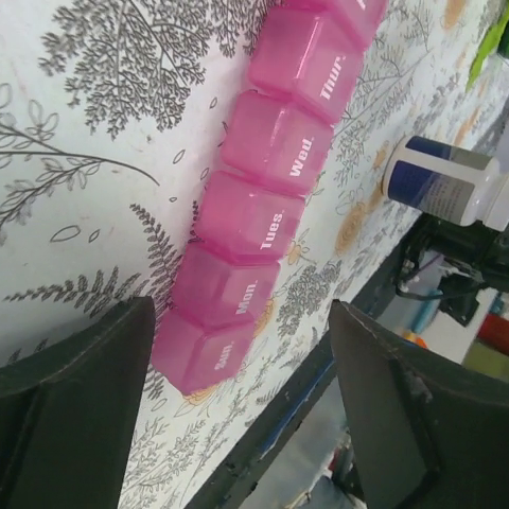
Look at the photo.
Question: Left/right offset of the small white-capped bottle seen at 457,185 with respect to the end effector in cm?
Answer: Measured sideways from the fingers, the position of the small white-capped bottle seen at 457,185 is 14.3 centimeters right.

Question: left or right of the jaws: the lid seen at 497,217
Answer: Relative to my fingers, the lid seen at 497,217 is on my right.

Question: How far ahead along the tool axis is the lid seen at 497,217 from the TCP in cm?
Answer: The gripper's remaining advance to be level with the lid seen at 497,217 is 11.6 centimeters.

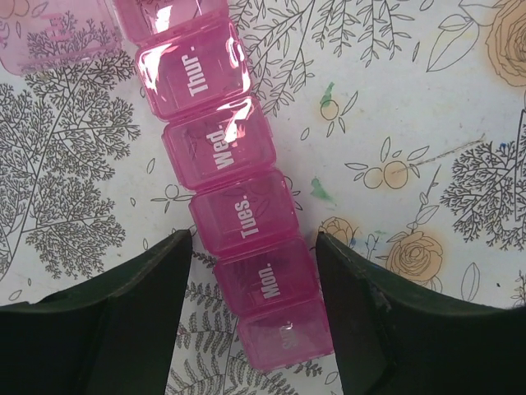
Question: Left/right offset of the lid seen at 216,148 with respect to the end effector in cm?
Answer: Measured sideways from the fingers, the position of the lid seen at 216,148 is 1.4 centimeters left.

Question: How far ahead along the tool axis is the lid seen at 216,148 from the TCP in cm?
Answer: The gripper's remaining advance to be level with the lid seen at 216,148 is 1.1 centimeters.

